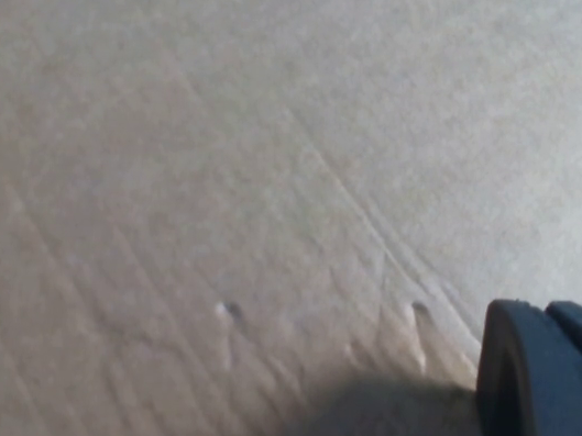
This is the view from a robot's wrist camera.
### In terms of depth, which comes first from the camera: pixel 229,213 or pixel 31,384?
pixel 31,384

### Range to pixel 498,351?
10.6 cm

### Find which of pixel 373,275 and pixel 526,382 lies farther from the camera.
pixel 373,275

